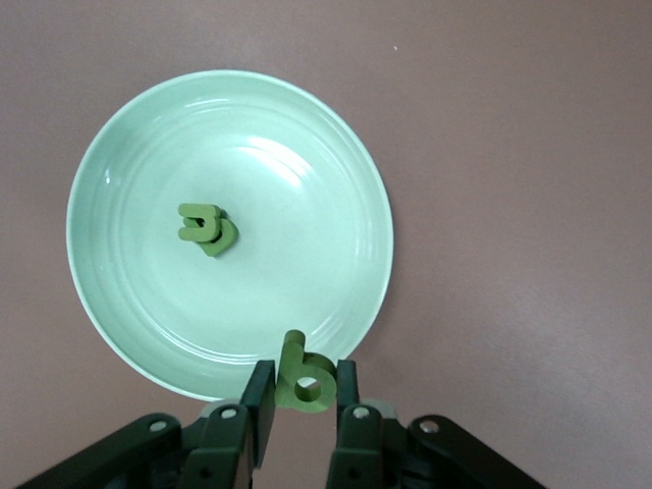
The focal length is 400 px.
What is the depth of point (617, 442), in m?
0.257
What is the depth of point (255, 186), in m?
0.254
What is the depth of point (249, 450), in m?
0.110
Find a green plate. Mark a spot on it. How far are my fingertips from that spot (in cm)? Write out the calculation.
Where the fingertips would meet: at (304, 398), depth: about 16.4 cm
Green plate: at (240, 142), depth: about 25.1 cm
Forward = object depth - fingertip depth = 25.1 - 16.4 = 8.7 cm
Right of the fingertips: about -4.6 cm
Down from the fingertips: about -13.0 cm
Total distance = sqrt(forward^2 + right^2 + down^2) = sqrt(8.7^2 + (-4.6)^2 + (-13.0)^2) = 16.3 cm
